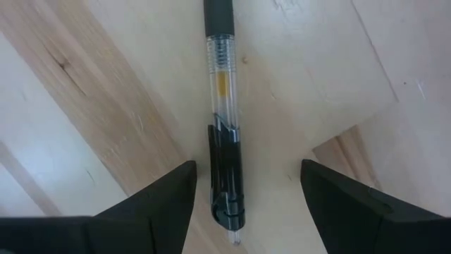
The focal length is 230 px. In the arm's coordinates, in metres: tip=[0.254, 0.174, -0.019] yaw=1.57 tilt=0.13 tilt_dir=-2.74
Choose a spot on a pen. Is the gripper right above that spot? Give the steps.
Pen: at (226, 195)
Going straight down, the gripper lands at: (248, 166)
Offset right in the image ≈ -0.010 m
Offset up in the image ≈ -0.009 m
Image right, in the arm's axes = (cos(yaw), sin(yaw)) = (cos(1.57), sin(1.57)) = (0.001, 1.000)
Image up, in the arm's axes = (-sin(yaw), cos(yaw)) = (-1.000, 0.001)
Move = offset right * image right + offset up * image up = -0.010 * (0.001, 1.000) + (-0.009) * (-1.000, 0.001) = (0.009, -0.010) m
Target = tip + move = (0.254, 0.174) + (0.009, -0.010) = (0.263, 0.164) m
Length of the move = sqrt(0.009^2 + (-0.010)^2) = 0.013 m
Lined up (within 0.02 m)? 0.013 < 0.02, so yes
